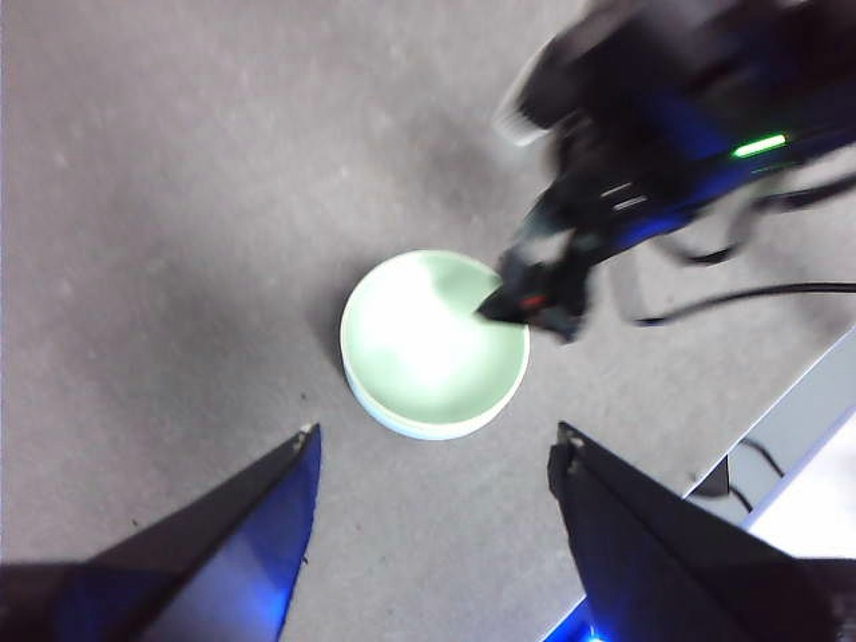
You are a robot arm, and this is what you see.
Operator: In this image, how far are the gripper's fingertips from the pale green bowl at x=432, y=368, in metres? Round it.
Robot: 0.37 m
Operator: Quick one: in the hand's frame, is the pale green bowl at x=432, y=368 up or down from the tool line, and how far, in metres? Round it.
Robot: down 0.14 m
